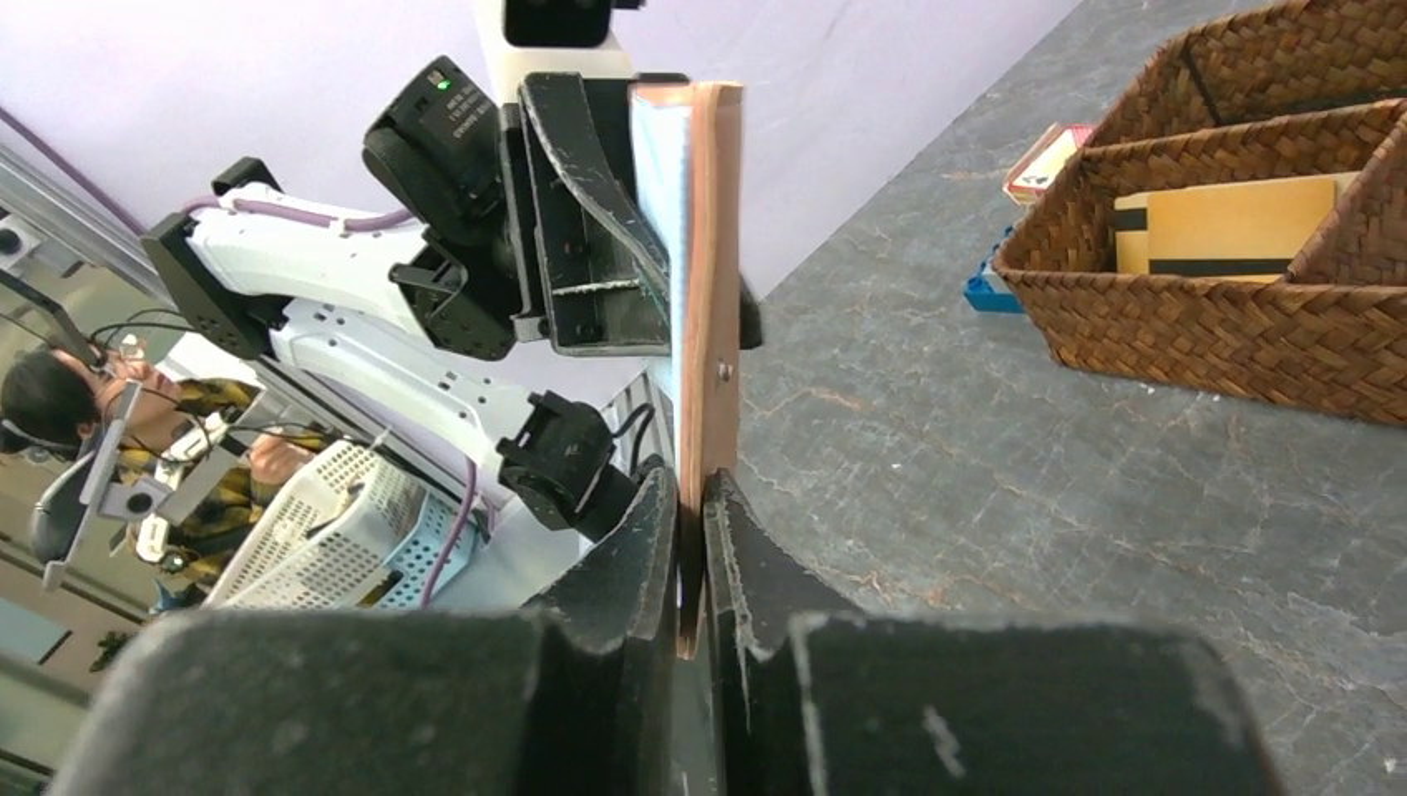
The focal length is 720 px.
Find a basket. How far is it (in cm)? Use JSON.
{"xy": [1291, 340], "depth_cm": 27.1}
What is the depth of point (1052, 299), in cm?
37.0
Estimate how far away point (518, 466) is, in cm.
53.5
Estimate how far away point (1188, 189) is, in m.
0.367
